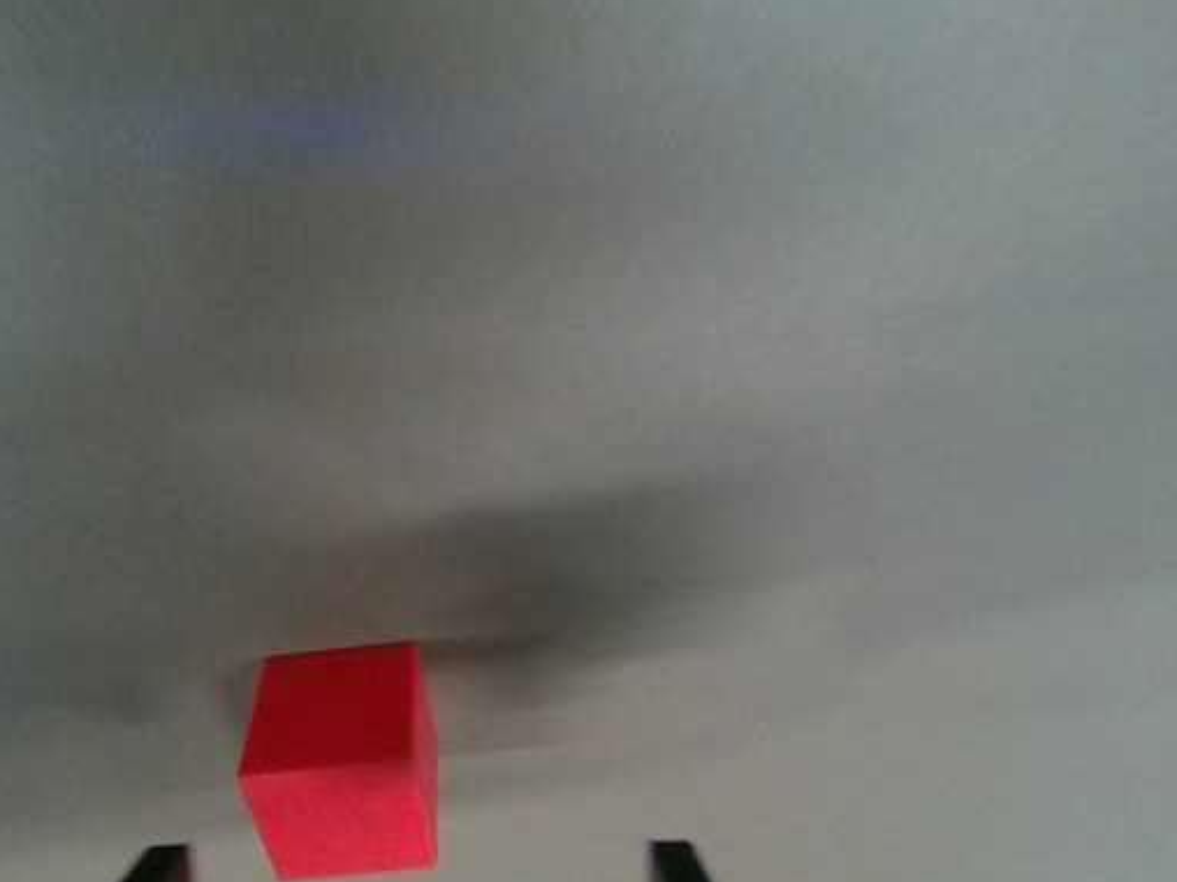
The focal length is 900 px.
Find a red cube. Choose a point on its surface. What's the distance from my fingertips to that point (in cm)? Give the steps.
Where the fingertips would meet: pixel (421, 866), depth ~ 16.4 cm
Red cube: pixel (344, 760), depth ~ 18.2 cm
Forward = object depth - fingertip depth = 18.2 - 16.4 = 1.8 cm
Right of the fingertips ~ -1.7 cm
Down from the fingertips ~ -1.5 cm
Distance = sqrt(forward**2 + right**2 + down**2) = sqrt(1.8**2 + (-1.7)**2 + (-1.5)**2) = 2.9 cm
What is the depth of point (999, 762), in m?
0.237
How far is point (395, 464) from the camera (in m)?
0.178
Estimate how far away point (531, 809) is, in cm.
24.0
